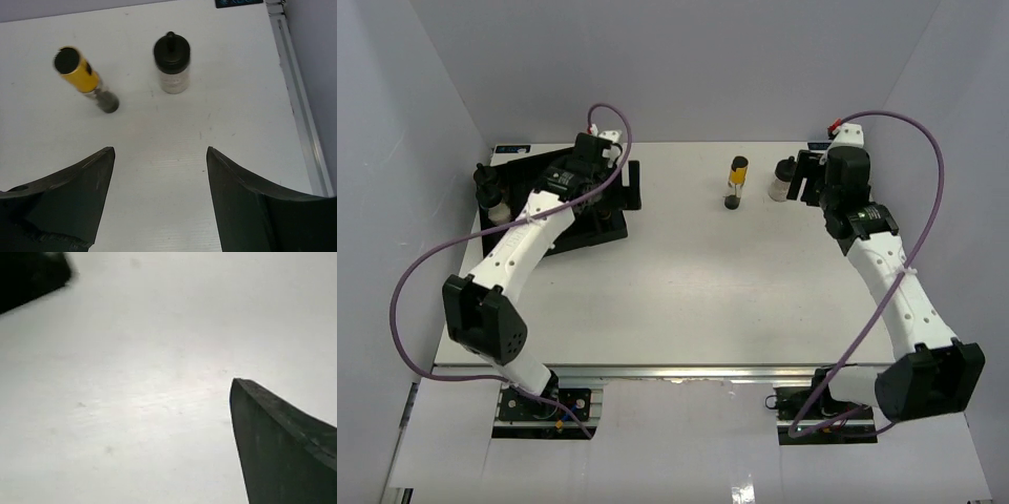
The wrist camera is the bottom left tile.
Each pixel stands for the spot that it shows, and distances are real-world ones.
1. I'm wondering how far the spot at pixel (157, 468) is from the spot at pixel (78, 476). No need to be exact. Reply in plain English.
From the spot at pixel (78, 476) to the spot at pixel (157, 468) it is 66 millimeters.
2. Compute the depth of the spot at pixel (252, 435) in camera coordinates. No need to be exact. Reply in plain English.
The depth of the spot at pixel (252, 435) is 132 millimeters.
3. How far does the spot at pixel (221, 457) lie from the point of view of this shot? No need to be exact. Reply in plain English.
The image puts the spot at pixel (221, 457) at a depth of 397 millimeters.
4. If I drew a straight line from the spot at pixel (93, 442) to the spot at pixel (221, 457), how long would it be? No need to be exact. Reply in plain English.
distance from the spot at pixel (93, 442) to the spot at pixel (221, 457) is roughly 110 millimeters
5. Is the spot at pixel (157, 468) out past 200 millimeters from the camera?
yes
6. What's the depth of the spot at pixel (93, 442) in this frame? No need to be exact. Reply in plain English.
The distance from the camera to the spot at pixel (93, 442) is 364 millimeters.
